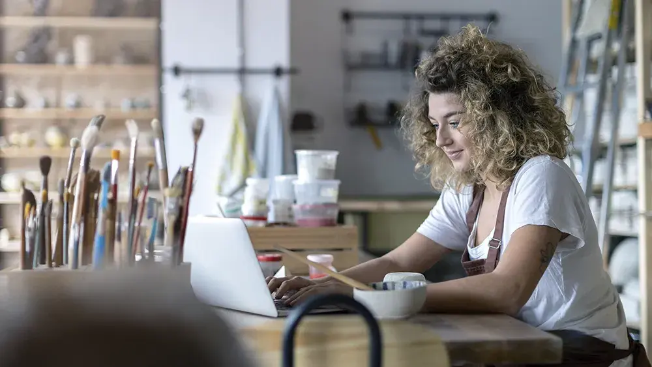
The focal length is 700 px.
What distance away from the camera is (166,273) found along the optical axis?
468 mm

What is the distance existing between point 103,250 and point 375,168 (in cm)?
395

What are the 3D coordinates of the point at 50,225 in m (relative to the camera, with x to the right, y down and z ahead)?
(-0.51, 0.08, 1.29)

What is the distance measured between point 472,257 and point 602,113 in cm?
208

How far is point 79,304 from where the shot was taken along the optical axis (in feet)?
1.39

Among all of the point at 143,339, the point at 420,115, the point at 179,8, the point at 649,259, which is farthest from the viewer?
the point at 179,8

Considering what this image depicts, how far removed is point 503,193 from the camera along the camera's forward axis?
1.59 meters

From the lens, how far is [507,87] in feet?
5.32

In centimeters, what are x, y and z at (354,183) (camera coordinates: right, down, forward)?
(20, 0, 497)

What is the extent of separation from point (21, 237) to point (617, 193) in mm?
3084

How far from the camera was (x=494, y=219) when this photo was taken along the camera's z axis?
5.34ft

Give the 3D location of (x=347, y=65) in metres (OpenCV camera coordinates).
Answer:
(0.15, -0.83, 4.92)

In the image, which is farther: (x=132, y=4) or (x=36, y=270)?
(x=132, y=4)

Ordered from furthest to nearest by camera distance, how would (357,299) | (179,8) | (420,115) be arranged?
(179,8), (420,115), (357,299)

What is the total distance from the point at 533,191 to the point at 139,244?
77 centimetres

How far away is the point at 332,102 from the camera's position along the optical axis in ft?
16.3

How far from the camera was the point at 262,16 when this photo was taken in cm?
420

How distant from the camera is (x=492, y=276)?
1.31 metres

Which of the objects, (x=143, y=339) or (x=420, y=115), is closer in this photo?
(x=143, y=339)

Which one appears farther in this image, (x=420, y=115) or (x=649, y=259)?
(x=649, y=259)

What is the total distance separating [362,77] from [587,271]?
365 centimetres

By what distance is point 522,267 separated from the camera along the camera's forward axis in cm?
131

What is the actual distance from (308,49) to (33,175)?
6.59ft
